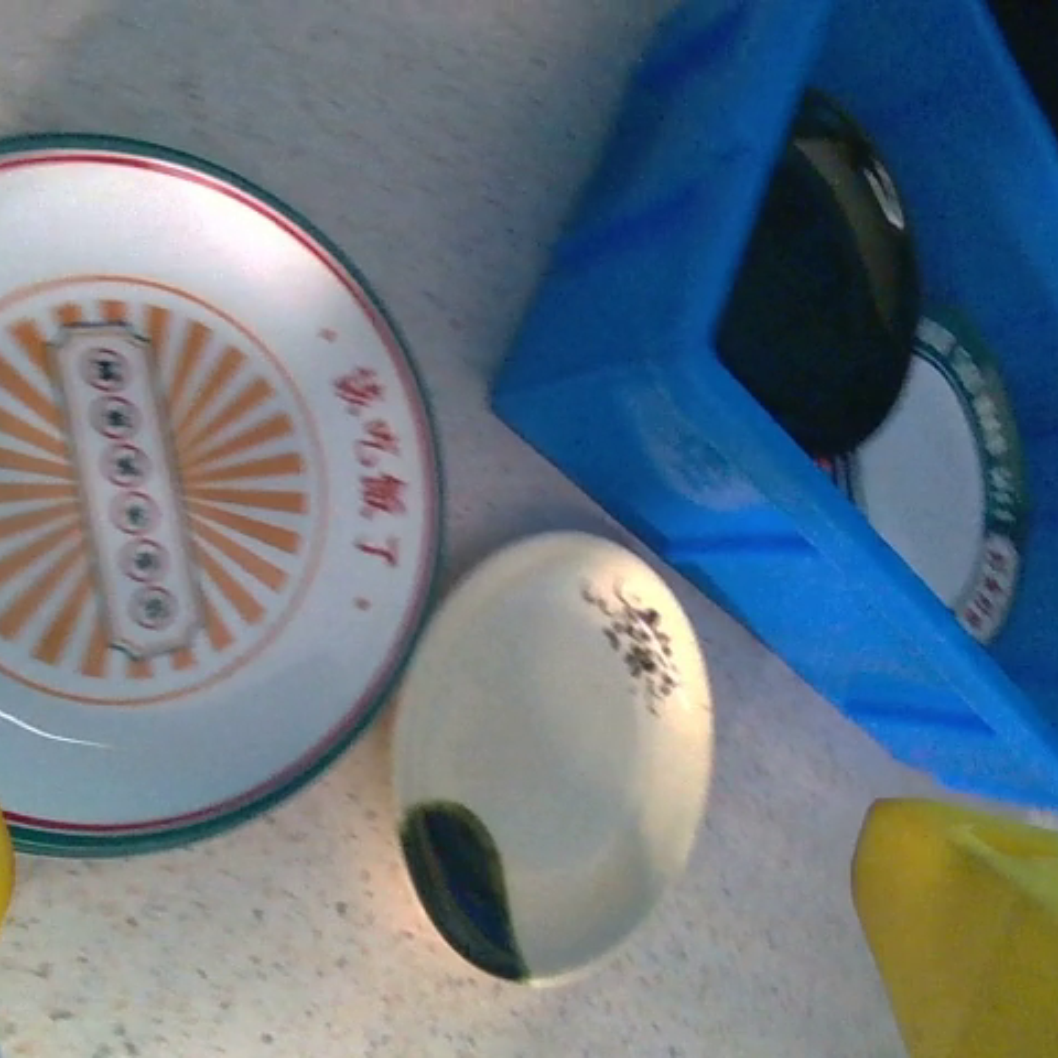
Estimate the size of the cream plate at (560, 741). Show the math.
Physical size ~ 15.0 cm
Edges: (553, 532), (553, 979)
Size in the image = 979 - 532 = 447 px
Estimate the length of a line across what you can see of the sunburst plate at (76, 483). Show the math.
Physical size ~ 17.3 cm
Edges: (77, 137), (77, 854)
Size in the image = 854 - 137 = 717 px
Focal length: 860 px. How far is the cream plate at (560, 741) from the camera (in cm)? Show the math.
Depth = focal length * physical size / size in the image = 860 * 15.0 / 447 = 28.9 cm
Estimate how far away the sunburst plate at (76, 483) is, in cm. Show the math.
Depth = focal length * physical size / size in the image = 860 * 17.3 / 717 = 20.8 cm
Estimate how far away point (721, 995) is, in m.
0.36
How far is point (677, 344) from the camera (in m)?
0.22
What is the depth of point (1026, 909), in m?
0.07
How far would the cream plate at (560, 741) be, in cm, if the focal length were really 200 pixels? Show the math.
Depth = focal length * physical size / size in the image = 200 * 15.0 / 447 = 6.7 cm
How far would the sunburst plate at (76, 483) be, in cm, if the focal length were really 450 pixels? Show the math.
Depth = focal length * physical size / size in the image = 450 * 17.3 / 717 = 10.9 cm
